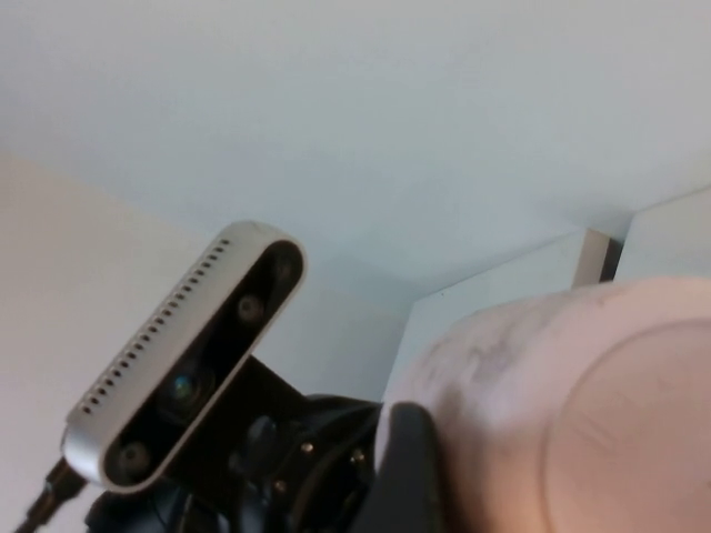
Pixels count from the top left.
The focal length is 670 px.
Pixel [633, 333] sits ten centimetres from the camera.
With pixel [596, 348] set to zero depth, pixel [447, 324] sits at one hundred eight centimetres.
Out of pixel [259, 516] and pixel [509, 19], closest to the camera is pixel [259, 516].
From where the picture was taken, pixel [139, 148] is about one hundred twelve centimetres away.
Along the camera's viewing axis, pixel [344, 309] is one hundred sixty-four centimetres out.
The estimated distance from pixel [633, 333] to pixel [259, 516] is thirteen centimetres.
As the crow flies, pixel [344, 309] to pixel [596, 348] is one hundred fifty-five centimetres.
